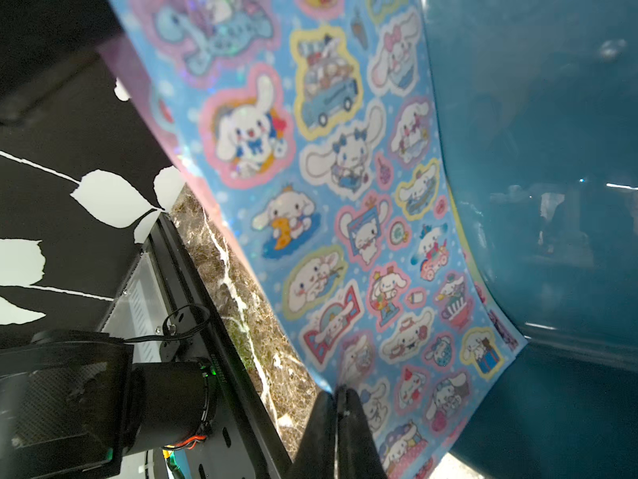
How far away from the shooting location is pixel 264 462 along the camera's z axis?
205 millimetres

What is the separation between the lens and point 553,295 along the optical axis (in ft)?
0.388

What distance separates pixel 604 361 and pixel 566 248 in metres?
0.051

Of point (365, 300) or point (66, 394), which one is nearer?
point (365, 300)

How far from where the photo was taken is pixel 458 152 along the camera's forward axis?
121mm

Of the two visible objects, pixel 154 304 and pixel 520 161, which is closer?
pixel 520 161

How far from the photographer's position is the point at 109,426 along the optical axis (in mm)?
177

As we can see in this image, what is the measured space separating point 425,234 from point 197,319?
269 mm

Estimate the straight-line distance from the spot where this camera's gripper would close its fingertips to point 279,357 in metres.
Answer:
0.142

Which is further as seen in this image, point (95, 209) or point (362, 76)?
point (95, 209)

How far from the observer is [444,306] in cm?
12.6

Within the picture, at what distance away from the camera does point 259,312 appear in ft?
0.838

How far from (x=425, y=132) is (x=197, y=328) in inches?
10.99

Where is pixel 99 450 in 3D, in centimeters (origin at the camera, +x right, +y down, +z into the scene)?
(-13.5, 12.2, 17.0)

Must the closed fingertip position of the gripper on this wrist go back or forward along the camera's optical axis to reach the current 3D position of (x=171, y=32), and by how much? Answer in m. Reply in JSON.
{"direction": "back", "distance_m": 0.037}

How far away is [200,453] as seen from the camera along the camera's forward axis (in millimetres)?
240

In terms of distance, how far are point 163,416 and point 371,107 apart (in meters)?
0.252

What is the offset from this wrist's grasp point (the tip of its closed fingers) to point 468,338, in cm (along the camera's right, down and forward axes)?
(6.7, -0.8, 3.2)

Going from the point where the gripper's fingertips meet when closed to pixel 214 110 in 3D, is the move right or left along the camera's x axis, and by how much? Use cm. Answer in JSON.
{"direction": "left", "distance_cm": 2.9}

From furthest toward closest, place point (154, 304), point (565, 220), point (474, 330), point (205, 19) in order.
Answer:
1. point (154, 304)
2. point (474, 330)
3. point (565, 220)
4. point (205, 19)

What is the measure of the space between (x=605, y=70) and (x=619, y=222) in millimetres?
51

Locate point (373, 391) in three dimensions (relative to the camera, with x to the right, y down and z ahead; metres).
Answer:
(0.021, 0.055, 0.101)

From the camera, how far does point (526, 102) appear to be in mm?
98

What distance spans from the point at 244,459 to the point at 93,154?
407mm

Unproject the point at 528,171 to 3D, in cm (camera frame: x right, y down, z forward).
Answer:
(8.7, -2.6, 10.7)

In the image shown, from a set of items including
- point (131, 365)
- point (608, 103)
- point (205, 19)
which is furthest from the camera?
point (131, 365)

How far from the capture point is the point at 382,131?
0.100 metres
